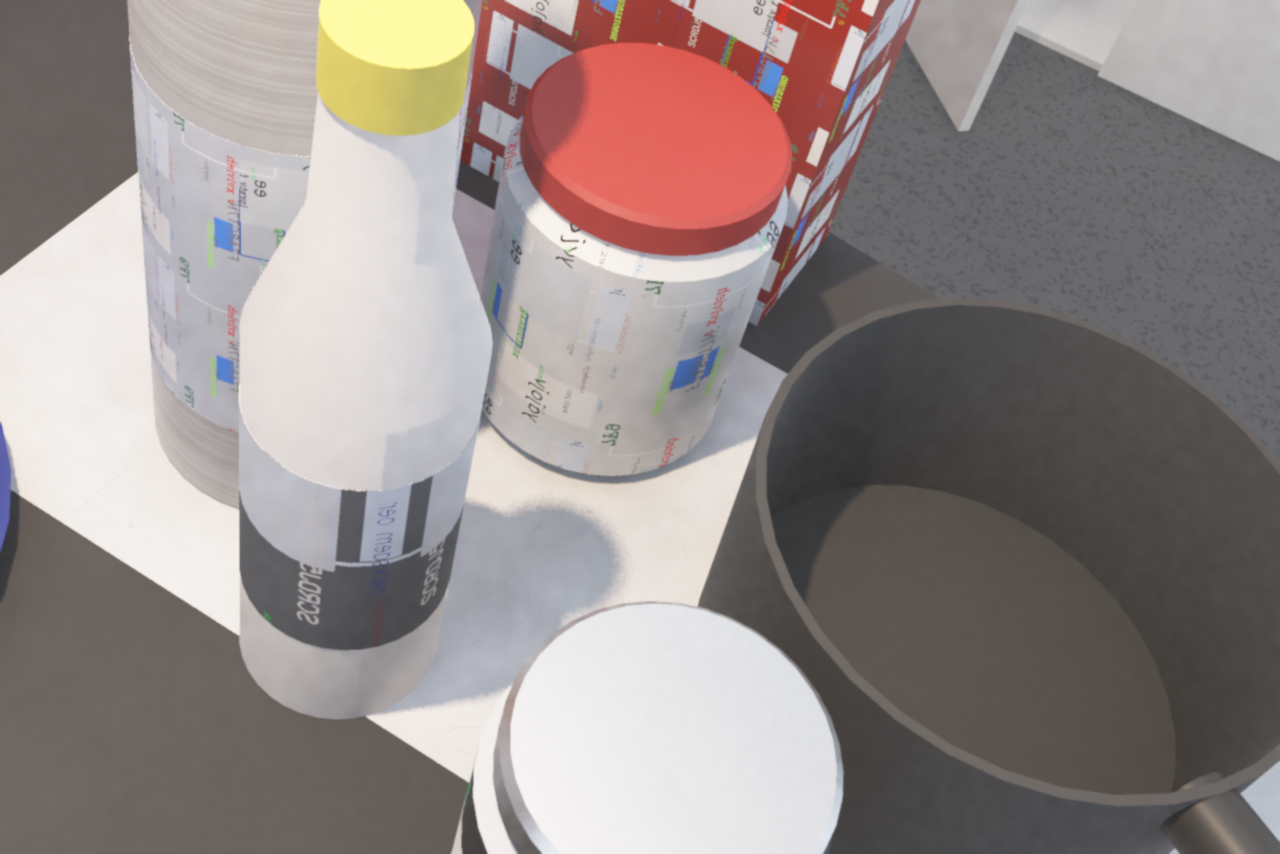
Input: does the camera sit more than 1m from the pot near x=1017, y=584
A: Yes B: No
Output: B
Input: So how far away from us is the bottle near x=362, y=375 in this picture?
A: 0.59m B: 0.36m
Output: B
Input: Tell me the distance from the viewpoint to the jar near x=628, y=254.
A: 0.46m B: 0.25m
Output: A
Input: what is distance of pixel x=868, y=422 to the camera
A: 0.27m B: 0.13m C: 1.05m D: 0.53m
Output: D
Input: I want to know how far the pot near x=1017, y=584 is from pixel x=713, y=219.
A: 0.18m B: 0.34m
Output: A
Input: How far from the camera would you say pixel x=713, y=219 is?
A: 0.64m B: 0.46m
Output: B
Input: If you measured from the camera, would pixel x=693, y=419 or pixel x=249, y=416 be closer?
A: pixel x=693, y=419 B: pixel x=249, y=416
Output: B
